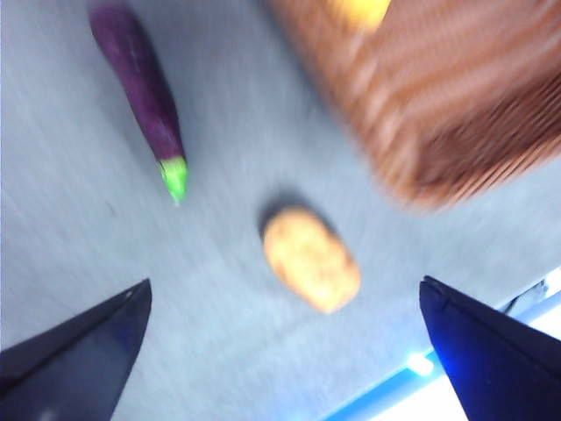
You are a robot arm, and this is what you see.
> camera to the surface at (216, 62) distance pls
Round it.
35 cm
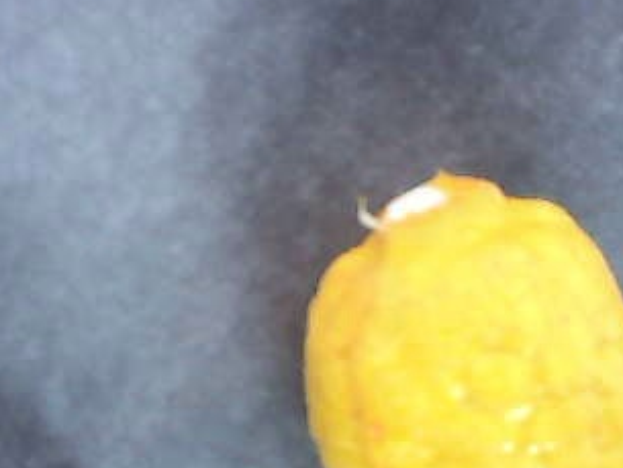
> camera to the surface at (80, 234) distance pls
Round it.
14 cm
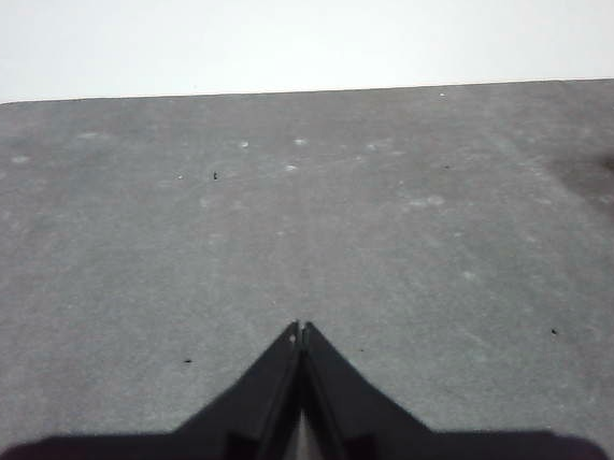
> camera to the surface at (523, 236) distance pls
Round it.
38 cm
